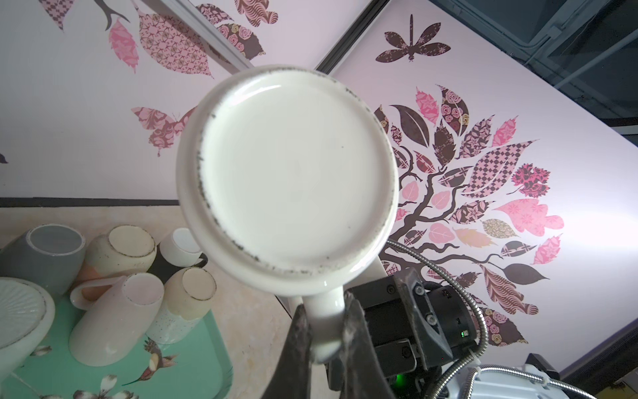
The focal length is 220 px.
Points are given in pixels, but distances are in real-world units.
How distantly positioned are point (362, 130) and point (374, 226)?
0.035 m

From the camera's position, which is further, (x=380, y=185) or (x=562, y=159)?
(x=562, y=159)

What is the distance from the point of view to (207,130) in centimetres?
7.1

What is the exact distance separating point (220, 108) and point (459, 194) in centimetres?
70.4

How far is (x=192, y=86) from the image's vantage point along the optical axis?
0.519 meters

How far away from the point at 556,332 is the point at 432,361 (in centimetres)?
69.5

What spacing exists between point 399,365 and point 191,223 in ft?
0.630

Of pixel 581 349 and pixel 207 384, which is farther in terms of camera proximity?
pixel 581 349

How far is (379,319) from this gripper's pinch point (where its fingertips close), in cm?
13.2

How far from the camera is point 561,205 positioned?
1.854 ft

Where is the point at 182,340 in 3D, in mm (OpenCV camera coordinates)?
(-261, 260, 416)

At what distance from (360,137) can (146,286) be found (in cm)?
39.8

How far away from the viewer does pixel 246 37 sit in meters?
0.523

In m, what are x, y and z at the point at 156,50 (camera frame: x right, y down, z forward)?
(-0.313, -0.250, 0.421)

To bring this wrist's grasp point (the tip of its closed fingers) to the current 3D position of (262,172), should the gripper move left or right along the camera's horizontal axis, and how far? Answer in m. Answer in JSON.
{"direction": "left", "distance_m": 0.020}

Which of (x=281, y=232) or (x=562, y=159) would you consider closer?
(x=281, y=232)

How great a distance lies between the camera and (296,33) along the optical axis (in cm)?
62.5

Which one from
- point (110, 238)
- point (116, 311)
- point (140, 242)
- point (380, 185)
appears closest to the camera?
point (380, 185)

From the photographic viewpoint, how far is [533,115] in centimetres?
58.7

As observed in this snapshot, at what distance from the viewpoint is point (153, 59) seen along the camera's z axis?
0.425m

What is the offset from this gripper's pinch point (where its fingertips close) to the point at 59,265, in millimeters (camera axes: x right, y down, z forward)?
(-338, 38, 192)

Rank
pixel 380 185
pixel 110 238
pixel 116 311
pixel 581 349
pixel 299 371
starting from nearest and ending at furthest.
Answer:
1. pixel 299 371
2. pixel 380 185
3. pixel 116 311
4. pixel 110 238
5. pixel 581 349

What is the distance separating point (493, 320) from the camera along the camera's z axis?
603 mm

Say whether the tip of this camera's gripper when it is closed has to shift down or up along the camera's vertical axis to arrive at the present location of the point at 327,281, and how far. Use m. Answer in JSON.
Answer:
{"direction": "up", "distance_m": 0.023}

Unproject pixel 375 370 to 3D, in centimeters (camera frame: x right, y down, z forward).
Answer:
(1.5, 4.6, 6.1)

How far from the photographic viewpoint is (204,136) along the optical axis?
70 mm

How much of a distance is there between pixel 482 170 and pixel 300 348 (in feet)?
2.361
